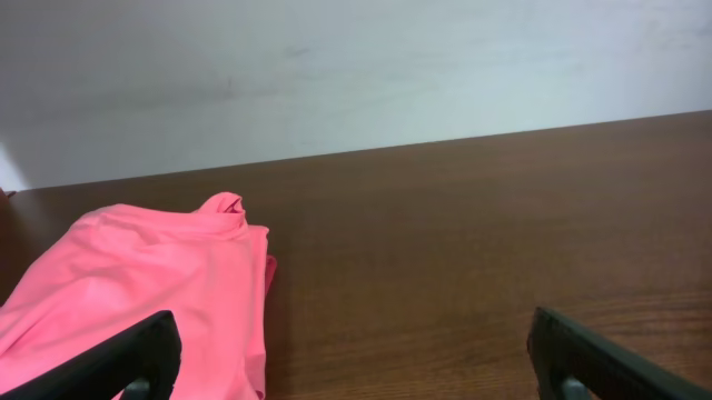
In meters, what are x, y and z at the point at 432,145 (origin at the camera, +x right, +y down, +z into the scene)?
(0.127, -0.095, 0.616)

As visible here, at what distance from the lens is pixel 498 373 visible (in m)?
0.25

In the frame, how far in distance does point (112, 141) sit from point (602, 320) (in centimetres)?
69.3

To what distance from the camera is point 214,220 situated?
1.078 ft

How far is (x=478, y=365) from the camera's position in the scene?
261mm

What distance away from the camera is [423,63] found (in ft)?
1.84

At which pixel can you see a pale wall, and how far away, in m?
[334,78], 0.562 m

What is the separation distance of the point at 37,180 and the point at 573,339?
79.7 centimetres

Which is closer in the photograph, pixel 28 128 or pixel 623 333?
pixel 623 333

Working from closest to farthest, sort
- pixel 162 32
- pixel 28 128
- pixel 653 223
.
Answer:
pixel 653 223 → pixel 162 32 → pixel 28 128

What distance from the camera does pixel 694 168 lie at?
0.47 meters

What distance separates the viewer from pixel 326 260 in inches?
14.91

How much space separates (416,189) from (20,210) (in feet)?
1.96

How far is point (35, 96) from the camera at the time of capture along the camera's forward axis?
54.2 cm

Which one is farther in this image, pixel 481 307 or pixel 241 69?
pixel 241 69

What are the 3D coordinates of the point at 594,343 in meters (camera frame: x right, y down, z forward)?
(0.048, 0.029, 0.072)

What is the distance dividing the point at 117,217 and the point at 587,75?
688 millimetres

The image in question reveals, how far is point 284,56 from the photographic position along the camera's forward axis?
0.54m
